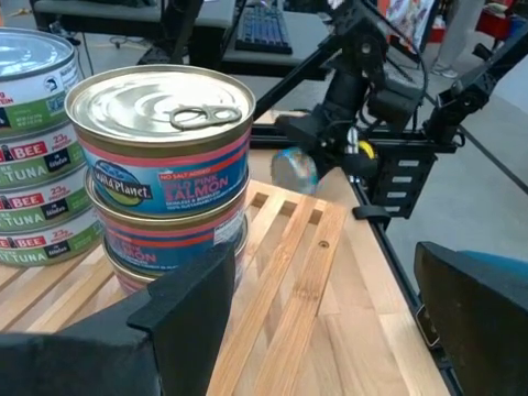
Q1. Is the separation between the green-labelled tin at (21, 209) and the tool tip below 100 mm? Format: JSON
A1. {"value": false}

